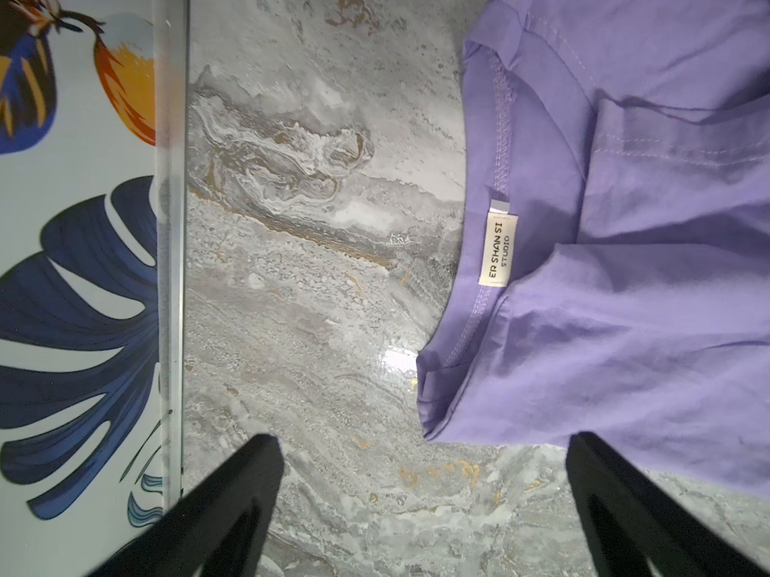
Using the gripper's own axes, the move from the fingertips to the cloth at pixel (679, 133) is 5.0 inches right, 2.9 inches up and 4.4 inches forward.
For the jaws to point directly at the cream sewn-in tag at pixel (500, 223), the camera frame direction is up.
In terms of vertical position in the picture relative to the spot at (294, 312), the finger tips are further down.
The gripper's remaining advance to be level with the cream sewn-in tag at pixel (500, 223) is 4.4 inches.
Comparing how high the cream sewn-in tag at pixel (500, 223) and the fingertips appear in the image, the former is higher.
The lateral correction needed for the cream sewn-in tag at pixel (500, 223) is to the right.
